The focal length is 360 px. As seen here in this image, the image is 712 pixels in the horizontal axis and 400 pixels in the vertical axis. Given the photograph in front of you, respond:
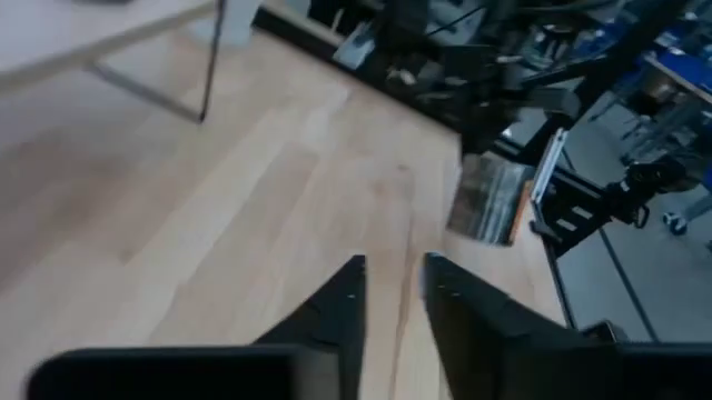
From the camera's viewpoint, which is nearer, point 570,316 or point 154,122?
point 154,122

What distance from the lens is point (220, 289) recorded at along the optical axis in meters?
0.298

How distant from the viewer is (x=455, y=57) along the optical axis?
0.359m

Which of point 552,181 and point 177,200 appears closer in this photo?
point 177,200

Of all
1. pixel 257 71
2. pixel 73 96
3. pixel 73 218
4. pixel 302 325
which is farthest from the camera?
pixel 257 71

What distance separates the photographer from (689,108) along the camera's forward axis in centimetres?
409.4

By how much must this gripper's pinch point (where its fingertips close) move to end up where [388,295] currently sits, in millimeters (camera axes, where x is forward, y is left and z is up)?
(259, -21, -74)

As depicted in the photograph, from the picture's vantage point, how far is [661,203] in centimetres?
393.4

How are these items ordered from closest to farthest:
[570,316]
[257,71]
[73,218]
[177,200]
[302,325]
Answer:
1. [302,325]
2. [73,218]
3. [177,200]
4. [570,316]
5. [257,71]

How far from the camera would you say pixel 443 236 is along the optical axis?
477mm

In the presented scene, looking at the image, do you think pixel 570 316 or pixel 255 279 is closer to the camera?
pixel 255 279

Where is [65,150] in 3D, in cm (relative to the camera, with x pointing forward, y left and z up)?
(32.5, 26.8, 4.9)

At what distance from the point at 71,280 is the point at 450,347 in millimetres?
285

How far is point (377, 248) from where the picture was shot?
1.340ft

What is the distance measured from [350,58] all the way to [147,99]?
0.410 metres

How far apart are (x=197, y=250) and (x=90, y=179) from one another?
4.57 inches

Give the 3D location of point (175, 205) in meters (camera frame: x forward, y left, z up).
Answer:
(0.336, 0.172, -0.001)

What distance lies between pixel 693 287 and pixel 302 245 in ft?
12.604

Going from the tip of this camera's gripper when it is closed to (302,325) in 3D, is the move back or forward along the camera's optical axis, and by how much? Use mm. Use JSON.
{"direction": "back", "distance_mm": 45}

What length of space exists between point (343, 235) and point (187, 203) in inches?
6.33

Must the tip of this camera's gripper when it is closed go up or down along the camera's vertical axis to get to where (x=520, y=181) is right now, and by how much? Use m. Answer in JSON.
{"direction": "up", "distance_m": 0.042}

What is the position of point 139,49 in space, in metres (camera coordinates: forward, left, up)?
(0.476, 0.293, 0.207)

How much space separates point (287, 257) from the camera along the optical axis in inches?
13.70

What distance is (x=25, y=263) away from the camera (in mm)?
251

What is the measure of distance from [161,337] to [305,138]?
1.026ft

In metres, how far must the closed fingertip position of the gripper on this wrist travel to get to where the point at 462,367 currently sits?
0.039

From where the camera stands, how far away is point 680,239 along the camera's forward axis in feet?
11.679
